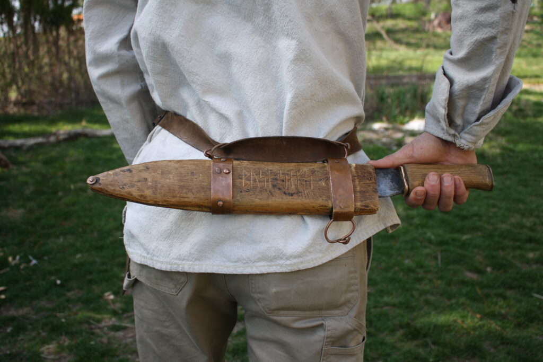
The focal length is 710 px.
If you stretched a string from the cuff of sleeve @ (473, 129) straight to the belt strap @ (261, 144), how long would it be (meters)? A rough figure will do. It's about 0.31 m.
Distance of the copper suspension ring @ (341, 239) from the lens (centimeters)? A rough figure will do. It's 94 cm away.
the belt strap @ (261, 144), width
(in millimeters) I'd estimate 32 mm.
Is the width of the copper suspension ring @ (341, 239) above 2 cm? Yep.
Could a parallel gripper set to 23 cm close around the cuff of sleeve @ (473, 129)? Yep.
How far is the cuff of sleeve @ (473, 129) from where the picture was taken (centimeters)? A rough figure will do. Roughly 101 cm.
